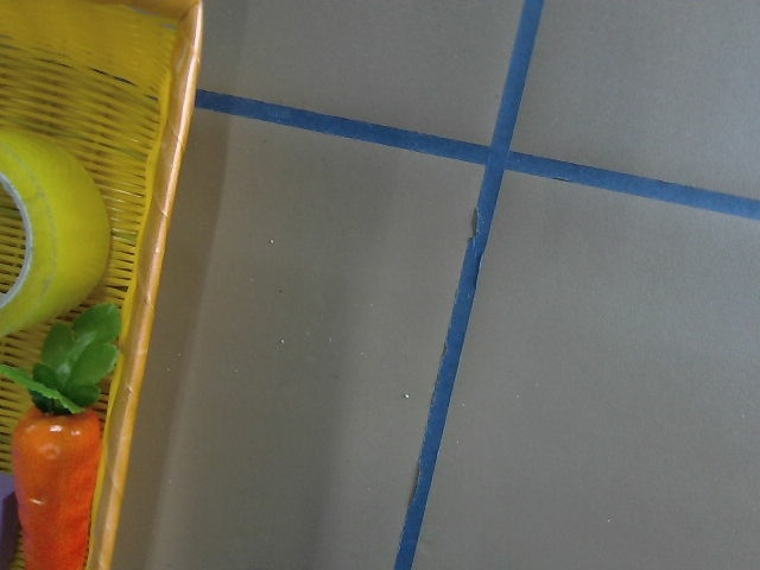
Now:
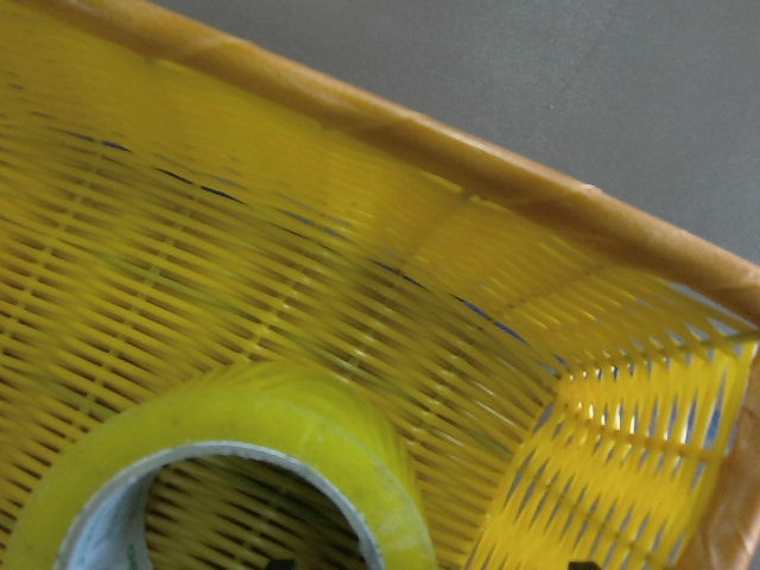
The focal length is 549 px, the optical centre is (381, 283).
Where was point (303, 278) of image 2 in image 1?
[1, 79]
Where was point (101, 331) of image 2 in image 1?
out of view
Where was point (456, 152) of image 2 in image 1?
out of view
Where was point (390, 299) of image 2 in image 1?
[55, 80]
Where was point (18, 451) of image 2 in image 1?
out of view
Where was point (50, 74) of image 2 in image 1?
out of view
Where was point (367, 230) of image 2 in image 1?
[17, 35]
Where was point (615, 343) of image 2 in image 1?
[156, 64]
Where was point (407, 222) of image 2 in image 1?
[19, 19]
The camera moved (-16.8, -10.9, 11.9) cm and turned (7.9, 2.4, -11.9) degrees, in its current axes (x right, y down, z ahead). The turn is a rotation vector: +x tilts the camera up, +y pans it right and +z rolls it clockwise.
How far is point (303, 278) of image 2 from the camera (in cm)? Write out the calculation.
In image 1: (1, 79)
Lens distortion: small
Without the rotation = (1, 79) rotated by (-7.9, -2.4, 11.9) degrees = (28, 83)
Parallax in x = 28 − 303 = -275 px
Pixels from centre = 28 − 381 = -353 px
Depth = (focal length × move right − pixels from centre × move ahead) ÷ parallax = (549 × (-16.8) − (-353) × 11.9) ÷ (-275) = (-9223.2 − (-4200.7)) ÷ (-275) = -5022.5 ÷ (-275) = 18.3 cm
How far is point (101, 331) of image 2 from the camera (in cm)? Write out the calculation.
In image 1: out of view, so can't triangulate
Depth by eye ≈ 18.2 cm
